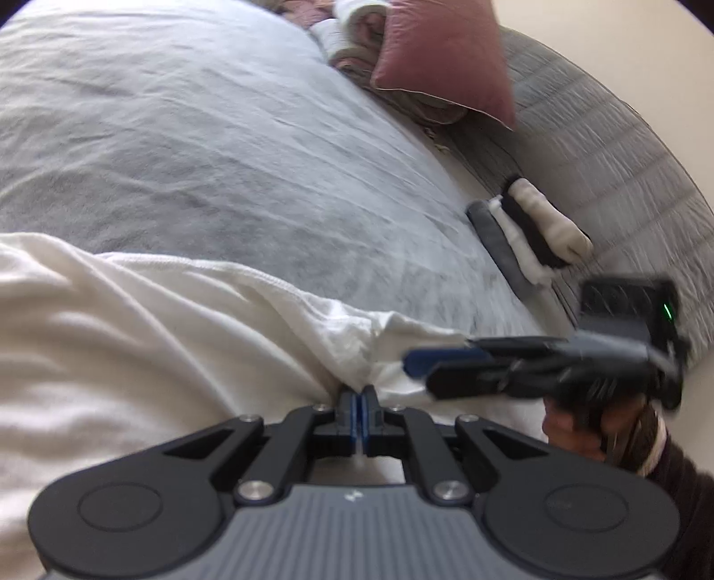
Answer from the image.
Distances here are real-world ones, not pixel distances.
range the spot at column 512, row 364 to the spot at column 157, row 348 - 17 cm
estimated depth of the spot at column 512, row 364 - 17 cm
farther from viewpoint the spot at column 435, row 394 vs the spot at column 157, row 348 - The spot at column 435, row 394
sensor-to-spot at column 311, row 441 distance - 9 cm
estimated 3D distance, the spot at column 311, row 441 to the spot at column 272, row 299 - 6 cm
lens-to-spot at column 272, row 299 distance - 14 cm
